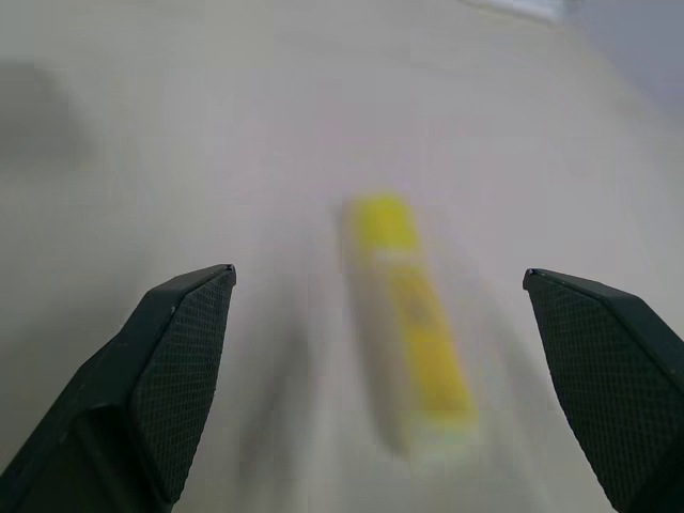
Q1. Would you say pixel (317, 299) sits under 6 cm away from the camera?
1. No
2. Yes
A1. 1

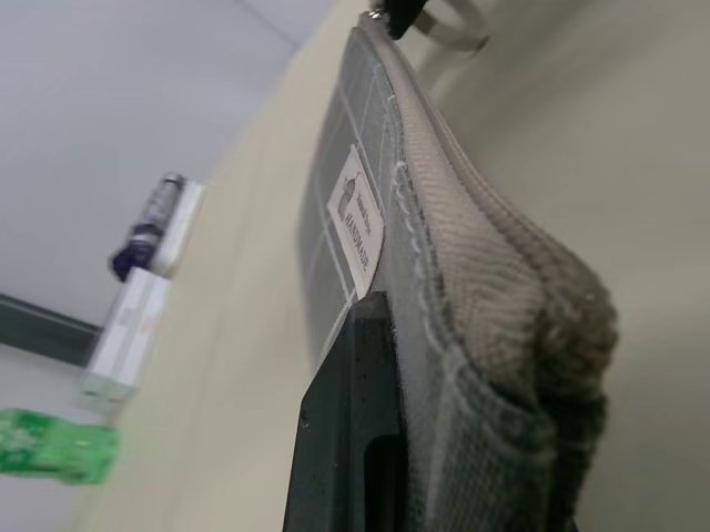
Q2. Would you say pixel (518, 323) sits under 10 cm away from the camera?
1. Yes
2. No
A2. 1

